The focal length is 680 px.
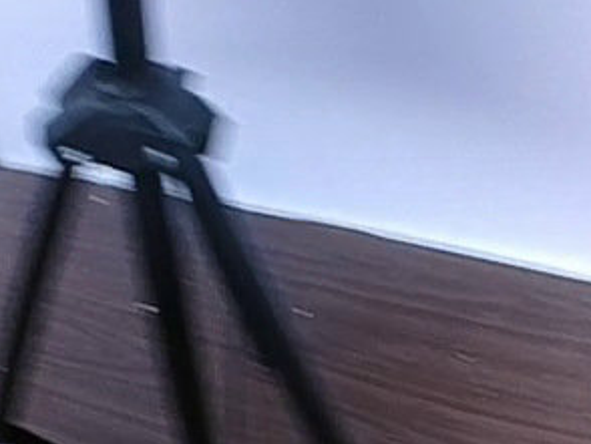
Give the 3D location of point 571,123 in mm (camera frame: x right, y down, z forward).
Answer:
(240, -91, 563)

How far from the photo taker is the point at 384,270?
2.037ft

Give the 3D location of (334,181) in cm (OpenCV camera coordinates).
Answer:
(3.9, -4.1, 69.0)

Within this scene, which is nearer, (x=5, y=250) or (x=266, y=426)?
(x=266, y=426)

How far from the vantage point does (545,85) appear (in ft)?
1.832

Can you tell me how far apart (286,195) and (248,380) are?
25.9 cm

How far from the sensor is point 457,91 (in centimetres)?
59.5

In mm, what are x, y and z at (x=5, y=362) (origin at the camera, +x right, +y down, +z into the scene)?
(-124, 56, 268)

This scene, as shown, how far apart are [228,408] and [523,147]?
344 mm

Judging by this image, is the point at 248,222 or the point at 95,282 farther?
the point at 248,222

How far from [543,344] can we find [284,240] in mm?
269

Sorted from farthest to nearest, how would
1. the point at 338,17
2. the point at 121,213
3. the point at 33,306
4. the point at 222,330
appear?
the point at 121,213 > the point at 338,17 > the point at 222,330 > the point at 33,306

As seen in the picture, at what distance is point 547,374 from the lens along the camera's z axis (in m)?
0.500

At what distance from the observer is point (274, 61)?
65.3 centimetres

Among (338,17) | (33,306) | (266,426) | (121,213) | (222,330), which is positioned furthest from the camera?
(121,213)

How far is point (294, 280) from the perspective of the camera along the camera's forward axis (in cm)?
61.4

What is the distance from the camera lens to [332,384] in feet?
1.647

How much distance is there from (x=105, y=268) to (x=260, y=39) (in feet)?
0.866

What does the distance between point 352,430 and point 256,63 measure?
37.1cm

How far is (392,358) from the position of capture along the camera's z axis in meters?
0.523

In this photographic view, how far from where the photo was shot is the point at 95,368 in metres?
0.524

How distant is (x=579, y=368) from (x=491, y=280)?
5.06 inches

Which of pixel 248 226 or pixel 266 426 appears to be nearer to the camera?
pixel 266 426
